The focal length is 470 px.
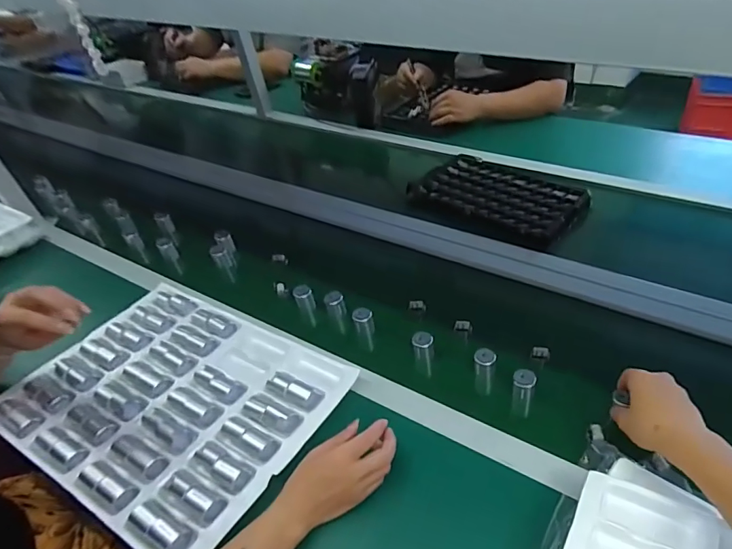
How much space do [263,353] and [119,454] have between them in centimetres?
21.6

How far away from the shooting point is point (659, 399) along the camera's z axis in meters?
0.443

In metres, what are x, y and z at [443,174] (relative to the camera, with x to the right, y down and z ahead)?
(0.185, -0.224, 1.076)

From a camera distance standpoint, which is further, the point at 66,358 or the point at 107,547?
the point at 66,358

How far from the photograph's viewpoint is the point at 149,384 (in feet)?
2.341

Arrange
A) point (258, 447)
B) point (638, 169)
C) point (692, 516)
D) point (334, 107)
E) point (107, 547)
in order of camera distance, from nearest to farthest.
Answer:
point (692, 516) < point (258, 447) < point (107, 547) < point (638, 169) < point (334, 107)

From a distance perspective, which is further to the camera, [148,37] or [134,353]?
[148,37]

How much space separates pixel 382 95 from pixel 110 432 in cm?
114.8

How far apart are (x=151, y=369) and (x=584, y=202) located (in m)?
0.835

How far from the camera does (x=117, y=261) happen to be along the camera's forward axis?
1.201 m

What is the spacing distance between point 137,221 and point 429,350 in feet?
2.354

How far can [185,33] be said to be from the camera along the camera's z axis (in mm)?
1901

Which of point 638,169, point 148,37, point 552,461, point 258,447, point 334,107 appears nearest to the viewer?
point 552,461

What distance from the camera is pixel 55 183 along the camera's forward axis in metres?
1.308

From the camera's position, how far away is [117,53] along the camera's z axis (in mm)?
2077

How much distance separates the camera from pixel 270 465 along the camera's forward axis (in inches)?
22.86

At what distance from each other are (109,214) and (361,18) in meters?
0.922

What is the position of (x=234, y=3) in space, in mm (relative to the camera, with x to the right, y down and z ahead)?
(-321, -694, 1357)

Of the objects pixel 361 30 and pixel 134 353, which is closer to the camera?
pixel 134 353

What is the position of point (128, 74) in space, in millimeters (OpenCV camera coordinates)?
(-812, -694, 1888)

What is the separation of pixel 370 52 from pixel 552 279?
3.287 feet

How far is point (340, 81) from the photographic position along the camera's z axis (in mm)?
1481

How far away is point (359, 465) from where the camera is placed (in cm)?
51.8
